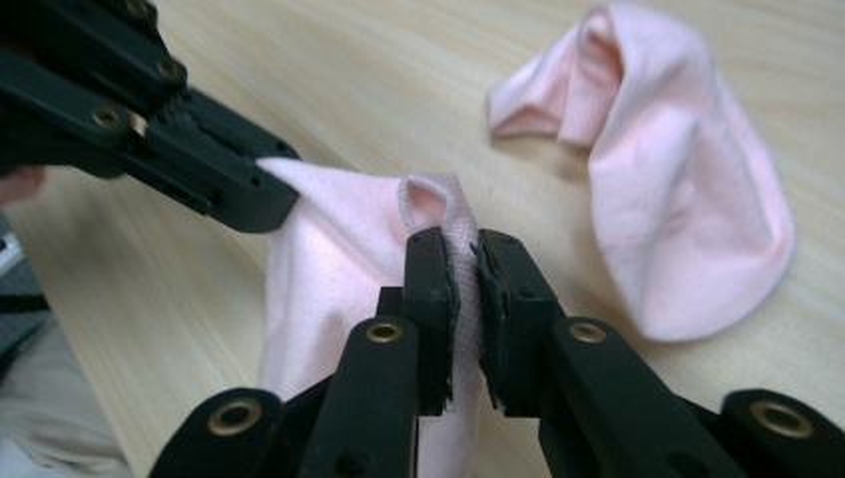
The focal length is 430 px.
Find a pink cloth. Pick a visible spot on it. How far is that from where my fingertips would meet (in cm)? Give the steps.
Where the fingertips would meet: at (456, 264), depth ≈ 11.2 cm
Pink cloth: at (622, 90), depth ≈ 12.4 cm
Forward = object depth - fingertip depth = 12.4 - 11.2 = 1.2 cm
Right of the fingertips ≈ 4.9 cm
Down from the fingertips ≈ -4.9 cm
Total distance = √(forward² + right² + down²) = √(1.2² + 4.9² + (-4.9)²) = 7.0 cm
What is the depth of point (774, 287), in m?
0.12
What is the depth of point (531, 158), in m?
0.17
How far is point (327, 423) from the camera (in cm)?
5.0
